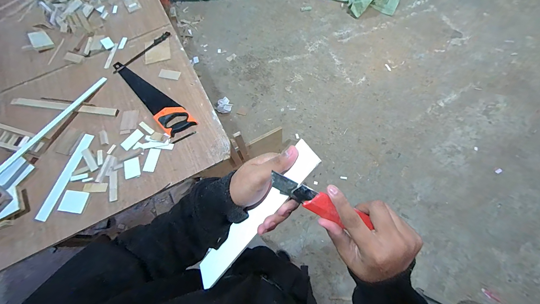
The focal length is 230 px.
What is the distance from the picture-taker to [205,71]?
1.995m

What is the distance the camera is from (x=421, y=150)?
5.310 ft

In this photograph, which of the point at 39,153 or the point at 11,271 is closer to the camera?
the point at 11,271

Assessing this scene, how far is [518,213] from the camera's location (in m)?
1.424

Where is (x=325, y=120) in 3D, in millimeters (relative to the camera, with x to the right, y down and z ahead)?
(425, -240, 1750)

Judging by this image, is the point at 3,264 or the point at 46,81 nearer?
the point at 3,264

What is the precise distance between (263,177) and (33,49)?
5.207ft

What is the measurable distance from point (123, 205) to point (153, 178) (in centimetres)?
14.0

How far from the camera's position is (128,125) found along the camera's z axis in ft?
3.100

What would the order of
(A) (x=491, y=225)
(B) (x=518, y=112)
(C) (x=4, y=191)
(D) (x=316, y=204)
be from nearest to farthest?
(D) (x=316, y=204) < (C) (x=4, y=191) < (A) (x=491, y=225) < (B) (x=518, y=112)

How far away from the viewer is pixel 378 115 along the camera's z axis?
1.727 meters

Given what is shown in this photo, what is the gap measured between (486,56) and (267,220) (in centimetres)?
263.5

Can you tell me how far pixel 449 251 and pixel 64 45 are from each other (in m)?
2.406

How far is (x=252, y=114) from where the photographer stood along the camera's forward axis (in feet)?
5.877

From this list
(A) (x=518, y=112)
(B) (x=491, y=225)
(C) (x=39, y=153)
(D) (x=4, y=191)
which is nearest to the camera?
(D) (x=4, y=191)

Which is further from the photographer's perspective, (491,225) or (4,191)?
(491,225)

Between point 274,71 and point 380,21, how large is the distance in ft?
3.739

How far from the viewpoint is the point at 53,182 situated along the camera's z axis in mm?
887

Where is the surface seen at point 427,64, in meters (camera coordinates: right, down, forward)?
(1.336, -0.745, 1.926)

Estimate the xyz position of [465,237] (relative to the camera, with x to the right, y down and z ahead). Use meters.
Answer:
(1.194, 0.520, 1.384)

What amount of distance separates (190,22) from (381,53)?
5.935 ft

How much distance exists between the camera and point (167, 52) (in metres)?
1.078

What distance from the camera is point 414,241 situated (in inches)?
10.36
